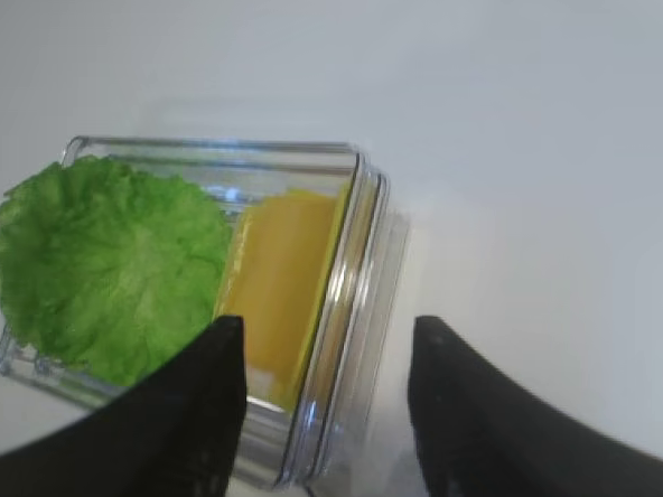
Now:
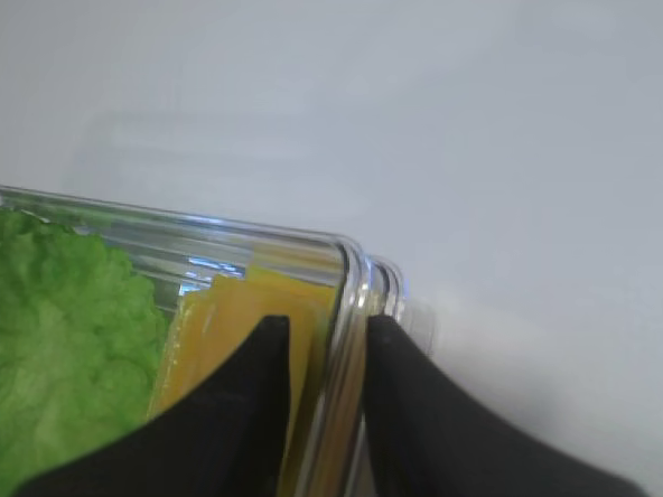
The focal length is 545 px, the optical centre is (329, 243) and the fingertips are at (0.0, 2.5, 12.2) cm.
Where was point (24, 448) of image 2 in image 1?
[127, 323]
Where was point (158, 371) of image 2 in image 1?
[225, 263]
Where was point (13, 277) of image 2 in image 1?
[116, 208]
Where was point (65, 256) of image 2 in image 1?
[152, 194]
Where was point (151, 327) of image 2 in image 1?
[219, 235]
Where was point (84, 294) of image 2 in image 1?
[168, 217]
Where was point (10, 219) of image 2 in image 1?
[114, 166]
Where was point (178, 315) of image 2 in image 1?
[240, 223]
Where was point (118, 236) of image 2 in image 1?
[192, 176]
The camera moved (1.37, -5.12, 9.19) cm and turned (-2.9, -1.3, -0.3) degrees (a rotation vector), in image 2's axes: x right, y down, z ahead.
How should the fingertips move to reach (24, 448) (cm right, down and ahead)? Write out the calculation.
Same point in image 1: (127, 323)
Lens distortion: small
Without the rotation = (127, 323) rotated by (2.9, 1.3, 0.3) degrees = (142, 293)
Disparity in y = 293 - 448 = -155 px
Pixels from centre = 293 - 243 = 50 px
Depth = (focal length * move down - pixels from centre * move ahead) / disparity = (545 * (-5.12) - 50 * 9.19) / (-155) = (-2790.4 - 459.5) / (-155) = -3249.9 / (-155) = 21.0 cm
Right of the camera ≈ -11.6 cm
Down from the camera ≈ 7.8 cm
Offset = (right, down, depth) - fingertips = (-11.6, 7.8, 21.0) - (0.0, 2.5, 12.2) = (-11.6, 5.3, 8.8) cm
Between the fingers? no
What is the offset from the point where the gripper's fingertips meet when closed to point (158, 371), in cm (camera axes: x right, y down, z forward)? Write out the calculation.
Same point in image 1: (225, 263)
Lens distortion: small
Without the rotation = (225, 263) rotated by (2.9, 1.3, 0.3) degrees = (238, 235)
Disparity in y = 235 - 371 = -136 px
Pixels from centre = 235 - 243 = -8 px
Depth = (focal length * move down - pixels from centre * move ahead) / disparity = (545 * (-5.12) - (-8) * 9.19) / (-136) = (-2790.4 - (-73.52)) / (-136) = -2716.88 / (-136) = 20.0 cm
Right of the camera = (x - centre x) * depth / focal length = (158 - 329) * 20.0 / 545 = -6.3 cm
Down from the camera = (y - centre y) * depth / focal length = (371 - 243) * 20.0 / 545 = 4.7 cm
Offset = (right, down, depth) - fingertips = (-6.3, 4.7, 20.0) - (0.0, 2.5, 12.2) = (-6.3, 2.2, 7.8) cm
Between the fingers? no
